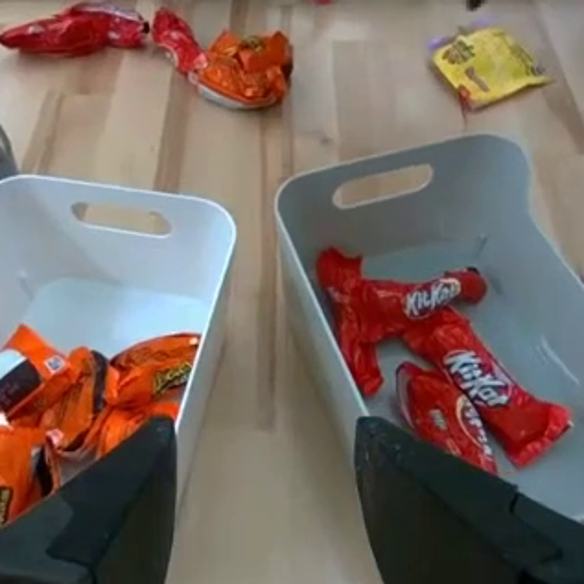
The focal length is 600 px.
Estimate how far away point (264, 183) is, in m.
0.414
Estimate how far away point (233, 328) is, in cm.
35.3
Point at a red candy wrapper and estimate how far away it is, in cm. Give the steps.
Position in the image: (439, 413)
Endpoints: (396, 373), (495, 464)
Apparent span = √((495 − 396)² + (464 − 373)²) = 134 px
Actual span ≈ 6.4 cm
Depth = focal length × actual span ÷ apparent span = 600 × 6.4 ÷ 134 = 28.7 cm
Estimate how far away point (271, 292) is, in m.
0.365
